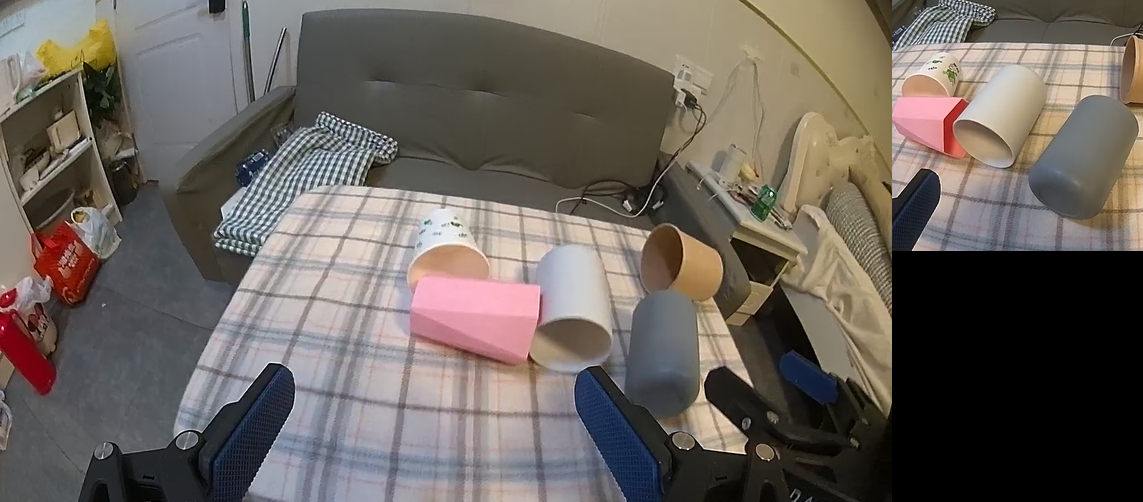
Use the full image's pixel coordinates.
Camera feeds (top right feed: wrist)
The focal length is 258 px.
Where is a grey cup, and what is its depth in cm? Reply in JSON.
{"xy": [1084, 156], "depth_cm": 19.6}
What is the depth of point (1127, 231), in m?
0.203
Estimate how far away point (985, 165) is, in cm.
26.6
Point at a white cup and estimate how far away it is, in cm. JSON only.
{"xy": [1000, 116], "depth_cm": 23.2}
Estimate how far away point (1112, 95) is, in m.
0.343
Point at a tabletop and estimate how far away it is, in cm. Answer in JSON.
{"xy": [1007, 218], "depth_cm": 22.0}
